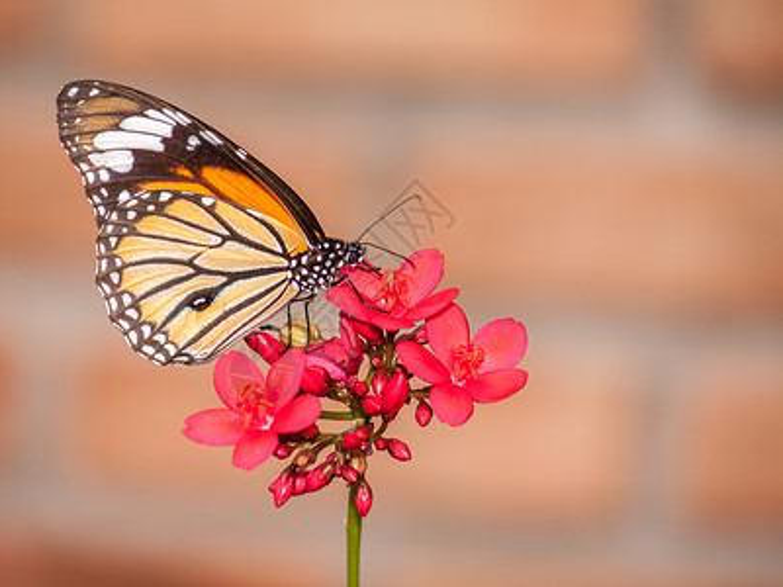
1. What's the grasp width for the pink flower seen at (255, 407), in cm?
~1.9 cm
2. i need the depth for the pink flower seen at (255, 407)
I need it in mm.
~239 mm
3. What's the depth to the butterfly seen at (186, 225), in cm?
~29.1 cm
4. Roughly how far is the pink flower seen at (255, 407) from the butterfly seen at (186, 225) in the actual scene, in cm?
~6.3 cm
